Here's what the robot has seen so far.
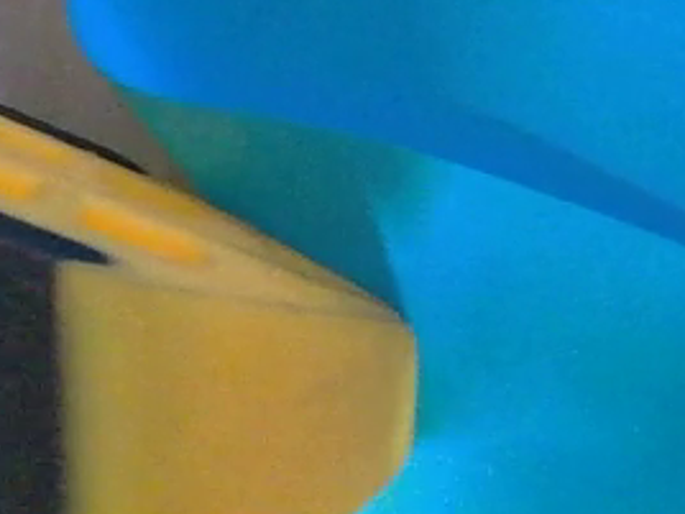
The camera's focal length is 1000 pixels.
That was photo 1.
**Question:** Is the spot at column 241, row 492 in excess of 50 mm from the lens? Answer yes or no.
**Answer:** yes

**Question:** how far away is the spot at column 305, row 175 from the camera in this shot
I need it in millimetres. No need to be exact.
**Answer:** 98 mm

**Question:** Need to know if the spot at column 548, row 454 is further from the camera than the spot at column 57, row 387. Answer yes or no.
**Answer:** yes

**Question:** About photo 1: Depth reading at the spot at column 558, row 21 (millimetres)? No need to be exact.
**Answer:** 80 mm

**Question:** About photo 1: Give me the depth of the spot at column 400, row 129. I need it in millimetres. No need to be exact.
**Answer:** 91 mm

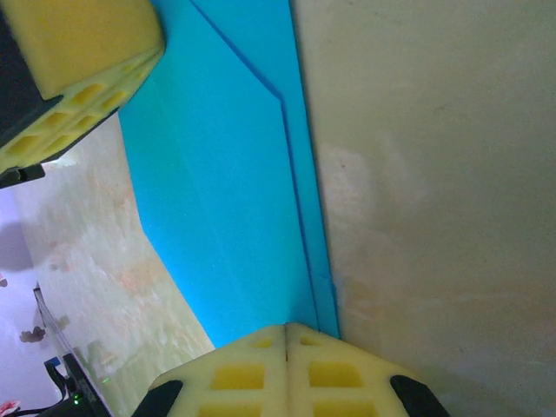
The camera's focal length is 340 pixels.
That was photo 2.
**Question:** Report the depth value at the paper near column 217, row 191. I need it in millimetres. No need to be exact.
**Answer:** 101 mm

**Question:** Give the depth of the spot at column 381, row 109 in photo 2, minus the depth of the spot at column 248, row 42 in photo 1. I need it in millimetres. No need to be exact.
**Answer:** -39 mm

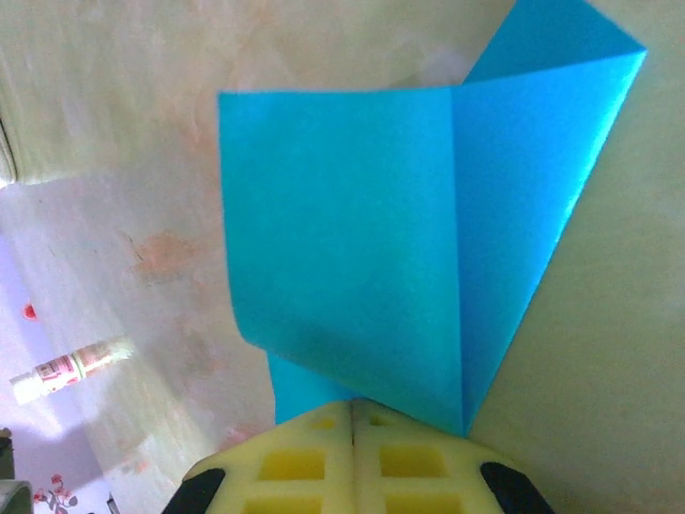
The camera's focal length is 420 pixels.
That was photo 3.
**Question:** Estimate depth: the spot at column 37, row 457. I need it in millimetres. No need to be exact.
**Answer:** 598 mm

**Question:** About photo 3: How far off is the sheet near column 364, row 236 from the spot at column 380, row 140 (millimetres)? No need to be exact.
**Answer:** 18 mm

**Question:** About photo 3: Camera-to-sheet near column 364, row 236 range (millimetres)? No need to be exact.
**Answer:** 75 mm

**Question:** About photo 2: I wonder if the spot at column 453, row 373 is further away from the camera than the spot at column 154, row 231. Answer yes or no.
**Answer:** no

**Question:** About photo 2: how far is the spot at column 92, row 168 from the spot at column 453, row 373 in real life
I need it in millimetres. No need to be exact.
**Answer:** 194 mm

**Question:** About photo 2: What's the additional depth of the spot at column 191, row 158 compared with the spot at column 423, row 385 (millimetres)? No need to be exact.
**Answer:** 45 mm

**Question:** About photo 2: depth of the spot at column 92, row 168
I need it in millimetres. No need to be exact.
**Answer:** 188 mm

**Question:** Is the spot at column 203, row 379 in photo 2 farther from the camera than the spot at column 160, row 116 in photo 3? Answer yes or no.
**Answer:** no

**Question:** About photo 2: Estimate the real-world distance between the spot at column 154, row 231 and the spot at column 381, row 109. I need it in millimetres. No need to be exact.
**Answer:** 116 mm

